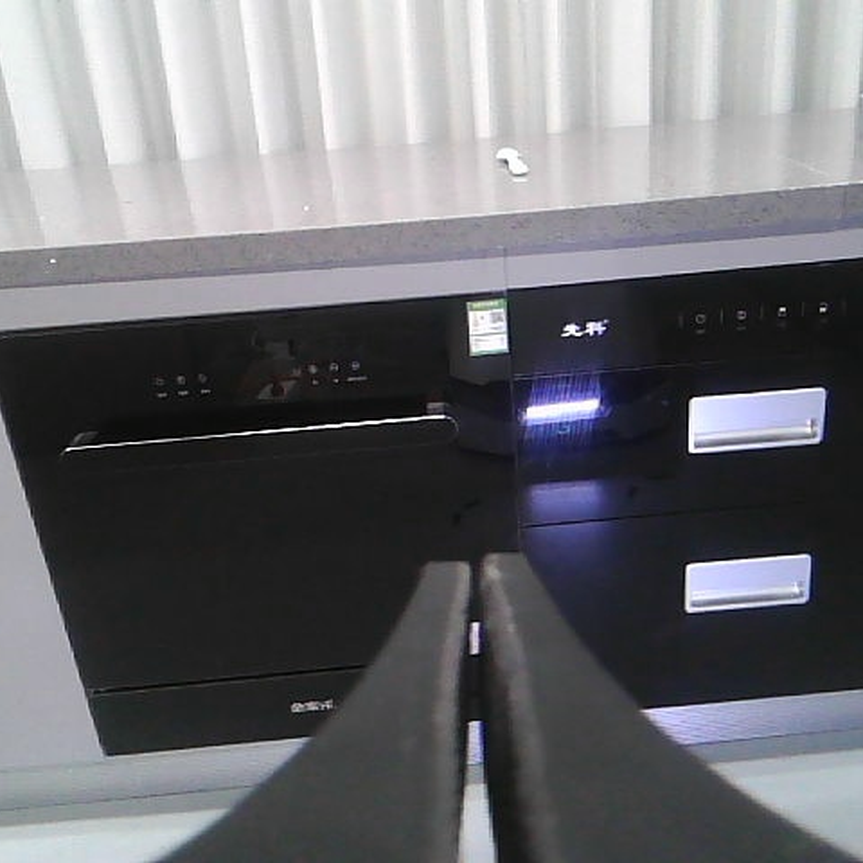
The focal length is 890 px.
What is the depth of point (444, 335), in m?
1.025
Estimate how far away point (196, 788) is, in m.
1.286
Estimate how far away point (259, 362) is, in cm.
102.5
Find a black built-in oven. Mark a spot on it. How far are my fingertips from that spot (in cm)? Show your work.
Where the fingertips would meet: at (468, 618), depth ≈ 12.0 cm
Black built-in oven: at (247, 480), depth ≈ 107.1 cm
Ahead = object depth - fingertip depth = 107.1 - 12.0 = 95.1 cm
Right of the fingertips ≈ -26.3 cm
Down from the fingertips ≈ 7.2 cm
Total distance = sqrt(ahead^2 + right^2 + down^2) = sqrt(95.1^2 + (-26.3)^2 + 7.2^2) = 98.9 cm
